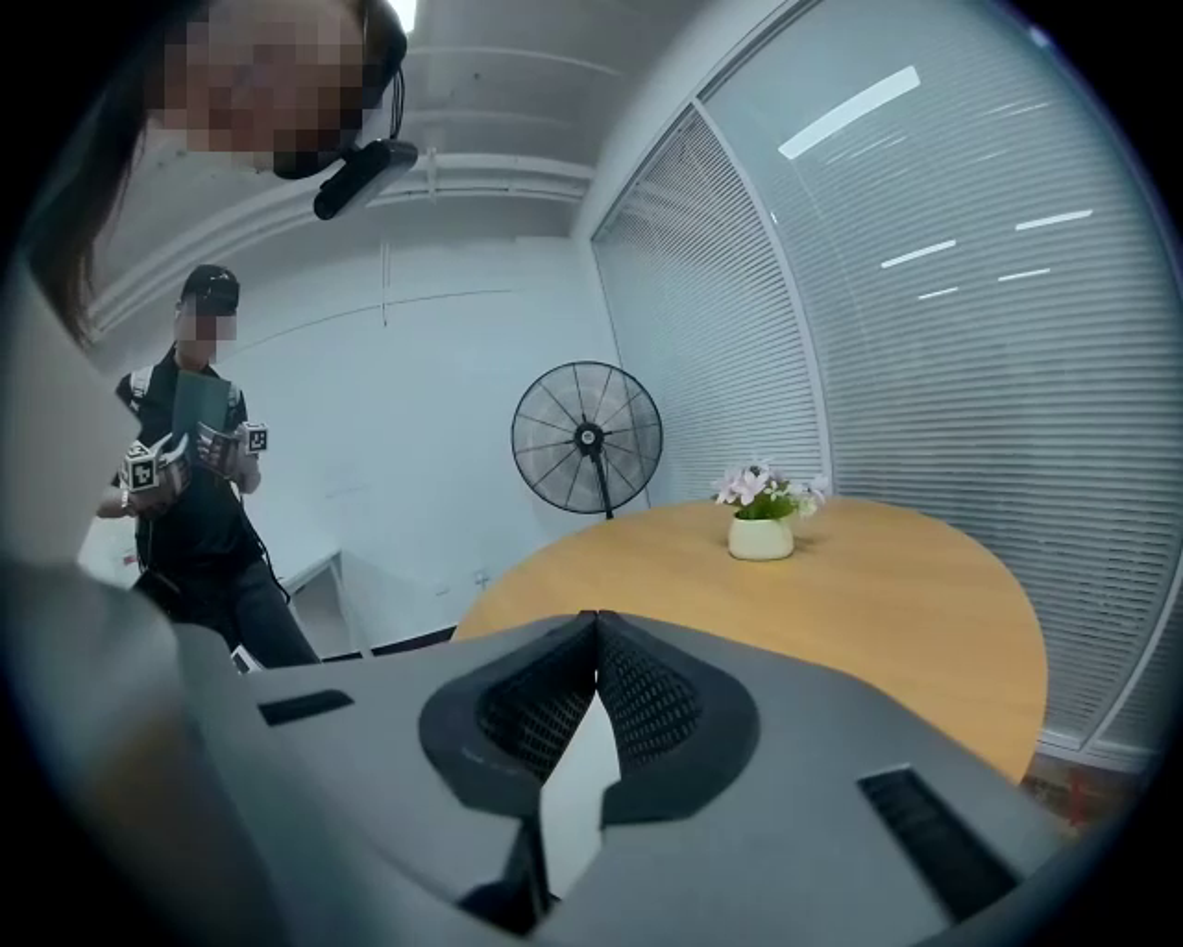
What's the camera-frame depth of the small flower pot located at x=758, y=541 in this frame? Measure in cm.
Roughly 45.7 cm from the viewpoint.

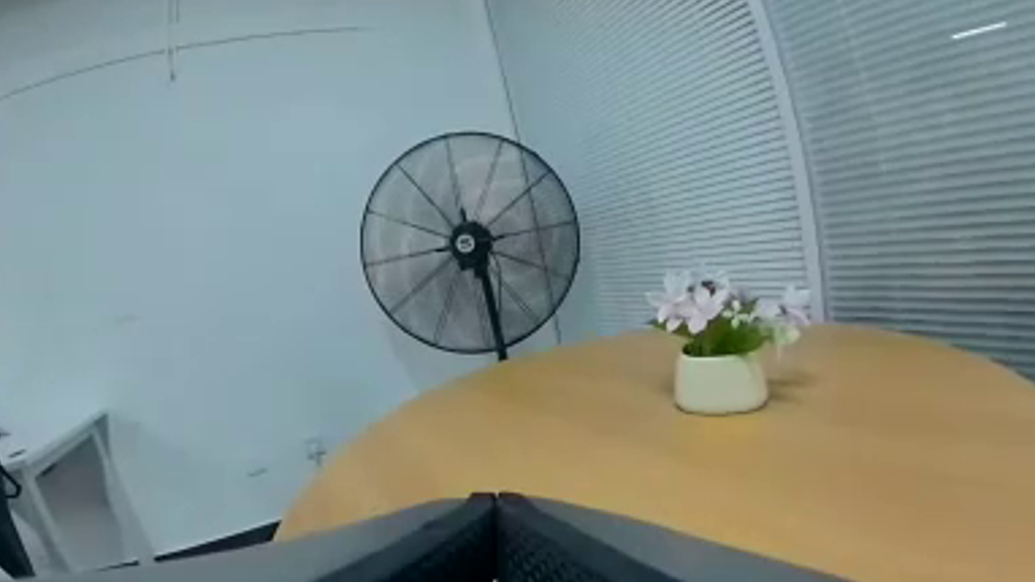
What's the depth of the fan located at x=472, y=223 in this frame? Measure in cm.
Roughly 141.3 cm from the viewpoint.

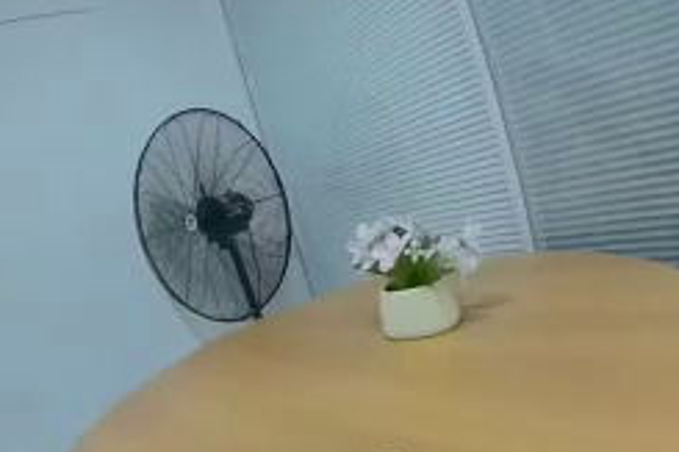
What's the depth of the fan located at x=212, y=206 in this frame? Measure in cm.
Roughly 144.8 cm from the viewpoint.

